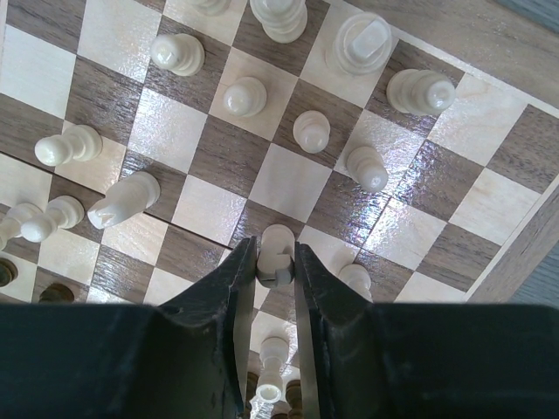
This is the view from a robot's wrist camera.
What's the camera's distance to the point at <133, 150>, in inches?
approximately 6.2 in
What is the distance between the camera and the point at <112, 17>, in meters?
approximately 0.139 m
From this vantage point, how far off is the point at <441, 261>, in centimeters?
approximately 16.9 cm
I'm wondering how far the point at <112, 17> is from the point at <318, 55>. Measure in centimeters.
approximately 8.6 cm
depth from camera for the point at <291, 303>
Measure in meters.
approximately 0.184 m
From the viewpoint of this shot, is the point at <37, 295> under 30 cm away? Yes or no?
yes
